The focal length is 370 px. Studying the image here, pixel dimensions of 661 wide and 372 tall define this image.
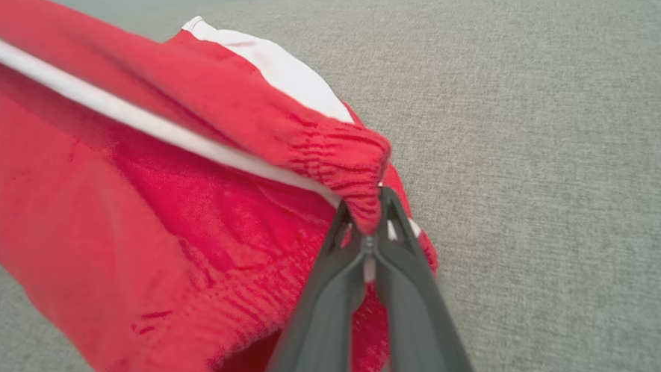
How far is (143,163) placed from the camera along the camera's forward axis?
0.17 metres

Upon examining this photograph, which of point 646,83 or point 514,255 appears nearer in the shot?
point 514,255

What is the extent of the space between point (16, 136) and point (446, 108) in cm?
21.6

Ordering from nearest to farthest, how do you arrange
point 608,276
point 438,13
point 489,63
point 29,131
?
point 608,276, point 29,131, point 489,63, point 438,13

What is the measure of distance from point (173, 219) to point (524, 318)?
0.442ft

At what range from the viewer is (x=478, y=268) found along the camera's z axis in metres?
0.14

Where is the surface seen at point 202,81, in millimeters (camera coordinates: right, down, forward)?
(-42, -35, 124)

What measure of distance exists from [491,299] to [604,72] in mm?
144

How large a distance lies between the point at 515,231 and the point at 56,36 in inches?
7.65

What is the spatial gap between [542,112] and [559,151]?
0.03 m

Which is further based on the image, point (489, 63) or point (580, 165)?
point (489, 63)

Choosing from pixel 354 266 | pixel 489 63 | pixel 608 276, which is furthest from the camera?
pixel 489 63

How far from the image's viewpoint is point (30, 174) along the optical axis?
0.595 ft

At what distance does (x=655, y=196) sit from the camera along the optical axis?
133 millimetres

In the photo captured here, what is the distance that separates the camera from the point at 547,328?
4.66 inches

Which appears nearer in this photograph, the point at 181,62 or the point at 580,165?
the point at 181,62

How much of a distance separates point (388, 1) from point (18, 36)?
0.26m

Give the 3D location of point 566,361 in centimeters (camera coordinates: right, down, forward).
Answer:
(7.4, 5.5, 11.2)

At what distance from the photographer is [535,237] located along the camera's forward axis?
13.6cm

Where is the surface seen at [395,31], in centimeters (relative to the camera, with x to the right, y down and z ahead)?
(4.7, -11.1, 25.9)

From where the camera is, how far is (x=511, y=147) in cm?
16.4

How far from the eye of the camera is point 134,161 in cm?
16.6

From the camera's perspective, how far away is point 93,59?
14.1 centimetres
